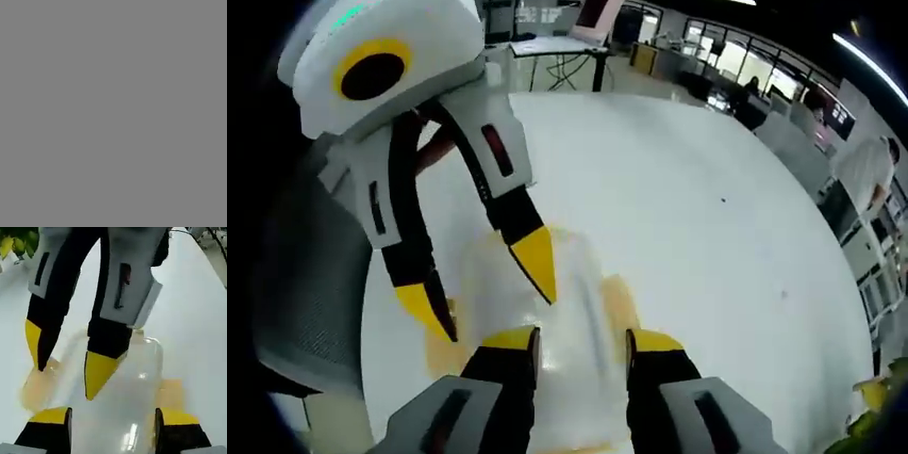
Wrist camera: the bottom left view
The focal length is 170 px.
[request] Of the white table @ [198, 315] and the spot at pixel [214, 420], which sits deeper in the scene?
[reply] white table @ [198, 315]
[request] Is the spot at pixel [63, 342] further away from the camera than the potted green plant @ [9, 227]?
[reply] no
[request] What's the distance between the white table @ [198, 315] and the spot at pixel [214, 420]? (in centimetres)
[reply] 19.9
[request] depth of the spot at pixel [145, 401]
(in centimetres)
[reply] 21.4
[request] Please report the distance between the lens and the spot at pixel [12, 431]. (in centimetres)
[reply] 19.7
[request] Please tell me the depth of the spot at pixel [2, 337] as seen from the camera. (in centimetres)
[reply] 33.2
